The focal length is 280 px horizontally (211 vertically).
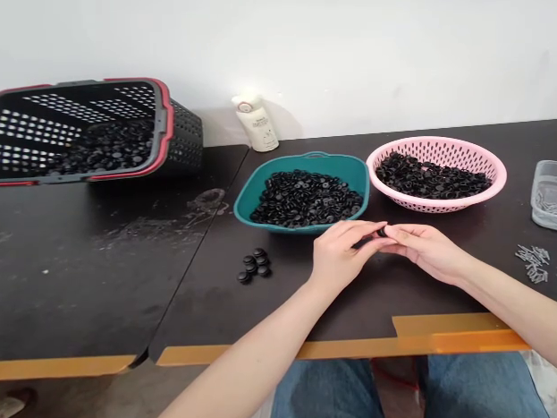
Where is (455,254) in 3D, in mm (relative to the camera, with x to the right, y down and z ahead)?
(210, 75, 321)

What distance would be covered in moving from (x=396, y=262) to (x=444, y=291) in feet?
0.268

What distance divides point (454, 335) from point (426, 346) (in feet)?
0.123

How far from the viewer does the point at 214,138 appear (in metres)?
0.807

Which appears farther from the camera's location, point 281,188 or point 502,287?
point 281,188

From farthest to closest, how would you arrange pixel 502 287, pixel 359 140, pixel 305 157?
pixel 359 140 → pixel 305 157 → pixel 502 287

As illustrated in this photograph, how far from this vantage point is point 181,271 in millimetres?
528

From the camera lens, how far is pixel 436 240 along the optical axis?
1.129 feet

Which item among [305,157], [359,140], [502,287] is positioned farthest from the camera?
[359,140]

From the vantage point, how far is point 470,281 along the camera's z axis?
0.318 meters

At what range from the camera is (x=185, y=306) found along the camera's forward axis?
48.1cm

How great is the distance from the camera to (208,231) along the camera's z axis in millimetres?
581

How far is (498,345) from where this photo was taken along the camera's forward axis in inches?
12.57

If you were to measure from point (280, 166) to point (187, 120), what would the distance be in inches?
10.60

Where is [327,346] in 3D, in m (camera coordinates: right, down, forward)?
(0.063, 0.214, 0.383)

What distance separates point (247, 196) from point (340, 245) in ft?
0.738

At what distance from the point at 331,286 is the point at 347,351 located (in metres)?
0.096

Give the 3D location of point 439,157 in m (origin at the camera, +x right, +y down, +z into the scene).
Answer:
(0.334, -0.135, 0.524)

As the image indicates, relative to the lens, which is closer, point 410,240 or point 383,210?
point 410,240

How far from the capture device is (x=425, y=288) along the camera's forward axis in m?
0.407

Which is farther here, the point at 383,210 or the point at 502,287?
the point at 383,210

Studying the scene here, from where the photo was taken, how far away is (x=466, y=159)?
0.477 m

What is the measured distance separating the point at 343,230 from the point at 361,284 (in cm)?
13.4
